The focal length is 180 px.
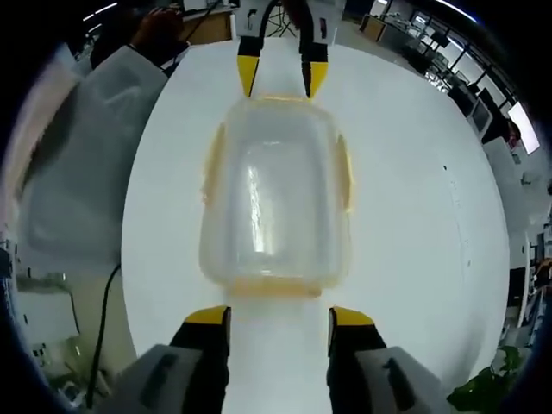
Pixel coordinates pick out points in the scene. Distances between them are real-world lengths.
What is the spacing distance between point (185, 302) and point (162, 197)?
0.431ft

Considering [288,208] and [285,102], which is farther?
[285,102]

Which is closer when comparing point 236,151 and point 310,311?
point 310,311

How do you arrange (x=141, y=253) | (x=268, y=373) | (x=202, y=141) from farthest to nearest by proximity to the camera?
(x=202, y=141), (x=141, y=253), (x=268, y=373)

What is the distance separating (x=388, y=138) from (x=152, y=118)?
1.387 ft

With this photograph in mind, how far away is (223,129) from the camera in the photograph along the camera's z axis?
0.745 feet

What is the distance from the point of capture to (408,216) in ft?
0.708

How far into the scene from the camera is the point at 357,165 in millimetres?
228

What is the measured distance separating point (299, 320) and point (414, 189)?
10.19 inches

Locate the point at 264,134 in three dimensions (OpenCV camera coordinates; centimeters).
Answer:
(-1.8, -11.8, 22.8)

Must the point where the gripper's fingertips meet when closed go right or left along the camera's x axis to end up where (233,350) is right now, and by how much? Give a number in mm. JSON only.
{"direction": "left", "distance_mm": 61}

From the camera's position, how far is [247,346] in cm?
16.4

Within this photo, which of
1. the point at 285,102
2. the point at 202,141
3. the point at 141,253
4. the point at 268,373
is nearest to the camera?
the point at 268,373

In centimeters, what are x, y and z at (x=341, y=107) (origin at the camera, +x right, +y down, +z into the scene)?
(11.3, -19.9, 25.7)

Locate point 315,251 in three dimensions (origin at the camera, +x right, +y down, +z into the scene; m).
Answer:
(0.042, 0.033, 0.195)

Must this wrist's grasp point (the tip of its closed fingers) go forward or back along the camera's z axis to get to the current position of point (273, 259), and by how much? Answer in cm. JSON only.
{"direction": "forward", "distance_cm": 6.3}

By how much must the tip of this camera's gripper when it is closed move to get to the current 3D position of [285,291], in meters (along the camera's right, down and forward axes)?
(-0.002, 0.020, 0.055)

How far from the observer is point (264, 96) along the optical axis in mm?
249

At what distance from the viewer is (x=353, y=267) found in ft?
0.635

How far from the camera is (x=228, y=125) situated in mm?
230

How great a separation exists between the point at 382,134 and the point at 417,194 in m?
0.118

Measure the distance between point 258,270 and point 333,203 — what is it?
11.6cm

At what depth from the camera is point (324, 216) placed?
20.6 centimetres

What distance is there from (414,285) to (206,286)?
273 mm

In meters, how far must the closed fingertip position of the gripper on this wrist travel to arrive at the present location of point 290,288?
0.059

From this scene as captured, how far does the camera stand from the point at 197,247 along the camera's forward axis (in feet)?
0.614

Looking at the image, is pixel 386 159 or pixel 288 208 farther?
pixel 386 159
